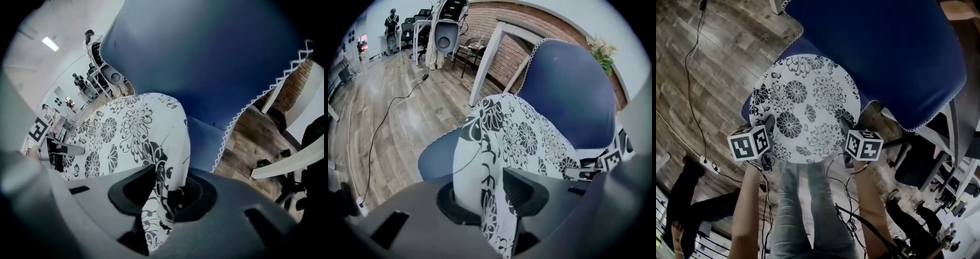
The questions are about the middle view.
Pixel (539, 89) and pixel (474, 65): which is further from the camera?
Pixel (474, 65)

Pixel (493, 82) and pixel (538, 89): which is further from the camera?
Pixel (493, 82)

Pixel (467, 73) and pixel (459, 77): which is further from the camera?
Pixel (467, 73)

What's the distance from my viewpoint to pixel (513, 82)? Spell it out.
One thousand sixteen millimetres

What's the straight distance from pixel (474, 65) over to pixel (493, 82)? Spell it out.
Five hundred eighty-three millimetres

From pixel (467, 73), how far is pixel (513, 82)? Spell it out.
Seven hundred eighty-four millimetres

